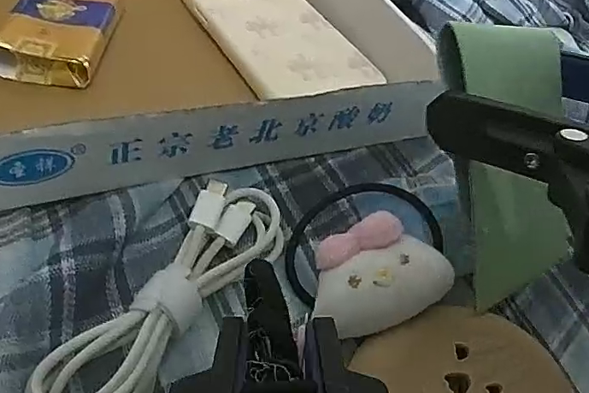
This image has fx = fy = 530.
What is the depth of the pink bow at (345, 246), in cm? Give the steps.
True size: about 3.0 cm
Edge pixels: (315, 262), (399, 220)
Apparent size = sqrt((399 - 315)^2 + (262 - 220)^2) = 94 px
Distance from the camera = focal length * true size / apparent size = 530 * 3.0 / 94 = 16.9 cm
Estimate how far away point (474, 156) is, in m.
0.141
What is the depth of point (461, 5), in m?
0.319
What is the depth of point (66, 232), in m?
0.174
